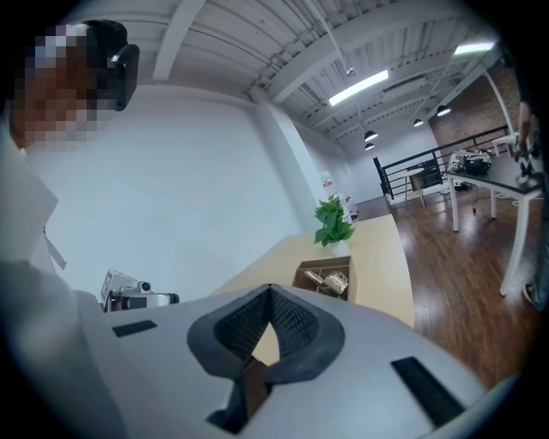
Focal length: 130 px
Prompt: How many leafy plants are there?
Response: There is one leafy plant.

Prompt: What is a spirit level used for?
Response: It is used to check whether a surface is level or upright.

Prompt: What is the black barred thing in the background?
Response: It is a railing.

Prompt: Quick one: depth of the potted plant located at x=334, y=222? Tell me briefly.
Response: Somewhere near 0.512 m.

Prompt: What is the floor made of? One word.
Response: Wood

